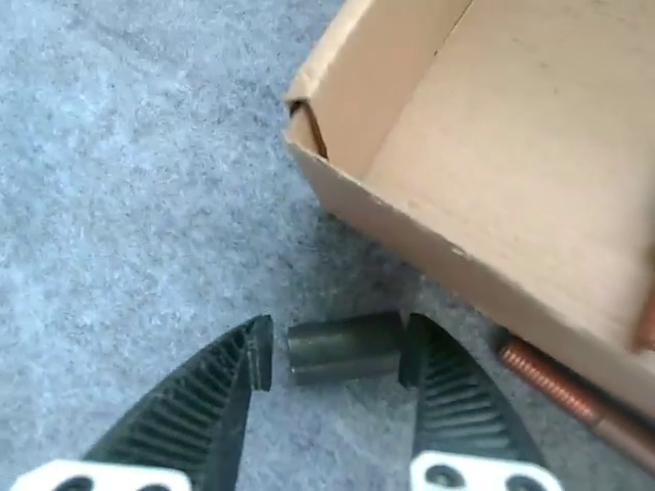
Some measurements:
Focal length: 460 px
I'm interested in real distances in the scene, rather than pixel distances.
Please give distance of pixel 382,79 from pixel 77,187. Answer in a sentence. I get 12.6 centimetres.
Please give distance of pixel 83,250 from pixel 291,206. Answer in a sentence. I get 8.0 centimetres.
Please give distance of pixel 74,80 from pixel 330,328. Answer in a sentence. I get 15.3 centimetres.
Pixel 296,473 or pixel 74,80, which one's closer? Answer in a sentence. Pretty sure it's pixel 296,473.
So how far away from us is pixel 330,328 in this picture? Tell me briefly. Maybe 14.7 centimetres.
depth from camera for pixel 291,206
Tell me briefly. Maybe 16.4 centimetres.
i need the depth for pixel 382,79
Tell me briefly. Roughly 13.3 centimetres from the viewpoint.
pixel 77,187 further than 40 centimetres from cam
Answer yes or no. No
